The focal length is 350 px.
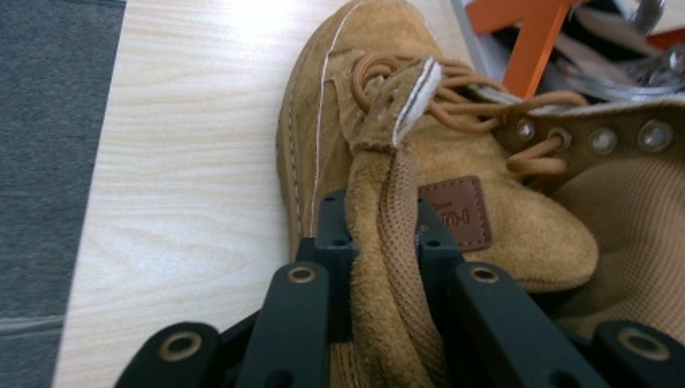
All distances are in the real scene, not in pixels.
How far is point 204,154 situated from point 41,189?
0.851m

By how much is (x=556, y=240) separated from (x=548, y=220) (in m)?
0.021

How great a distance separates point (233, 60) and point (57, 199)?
811 mm

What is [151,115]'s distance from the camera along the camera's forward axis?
0.214 meters

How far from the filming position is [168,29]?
245mm

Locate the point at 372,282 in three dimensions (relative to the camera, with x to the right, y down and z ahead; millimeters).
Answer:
(7, 19, 77)

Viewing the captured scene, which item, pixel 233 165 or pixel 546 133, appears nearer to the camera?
pixel 546 133

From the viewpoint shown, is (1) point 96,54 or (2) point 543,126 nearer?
(2) point 543,126

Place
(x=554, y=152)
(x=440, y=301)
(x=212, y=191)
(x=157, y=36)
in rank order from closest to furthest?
(x=440, y=301) < (x=554, y=152) < (x=212, y=191) < (x=157, y=36)

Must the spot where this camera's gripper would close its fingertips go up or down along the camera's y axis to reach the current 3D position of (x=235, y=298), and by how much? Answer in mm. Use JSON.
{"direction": "down", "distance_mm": 47}

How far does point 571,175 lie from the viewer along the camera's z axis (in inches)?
4.96

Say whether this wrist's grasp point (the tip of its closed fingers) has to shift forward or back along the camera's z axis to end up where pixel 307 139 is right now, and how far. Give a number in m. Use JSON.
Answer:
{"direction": "forward", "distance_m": 0.063}

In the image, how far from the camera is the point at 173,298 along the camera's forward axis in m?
0.177

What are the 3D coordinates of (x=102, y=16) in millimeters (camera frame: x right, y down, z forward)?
(-702, -519, 1017)

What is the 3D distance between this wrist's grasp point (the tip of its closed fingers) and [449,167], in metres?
0.044

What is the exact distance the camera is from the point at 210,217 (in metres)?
0.198

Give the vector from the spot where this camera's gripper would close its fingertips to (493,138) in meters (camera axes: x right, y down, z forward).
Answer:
(0.056, -0.032, 0.039)

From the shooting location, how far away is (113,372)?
0.158m

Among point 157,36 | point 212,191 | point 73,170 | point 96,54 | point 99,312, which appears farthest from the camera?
point 96,54

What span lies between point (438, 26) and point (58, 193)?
2.977 ft

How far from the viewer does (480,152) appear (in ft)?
0.478

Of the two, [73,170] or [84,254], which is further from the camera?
[73,170]

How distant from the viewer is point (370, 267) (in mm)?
79

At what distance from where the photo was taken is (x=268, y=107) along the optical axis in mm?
240

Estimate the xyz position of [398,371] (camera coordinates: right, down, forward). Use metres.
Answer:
(0.011, 0.035, 0.068)

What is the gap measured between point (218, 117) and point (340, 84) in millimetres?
96

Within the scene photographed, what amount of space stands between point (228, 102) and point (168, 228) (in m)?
0.093
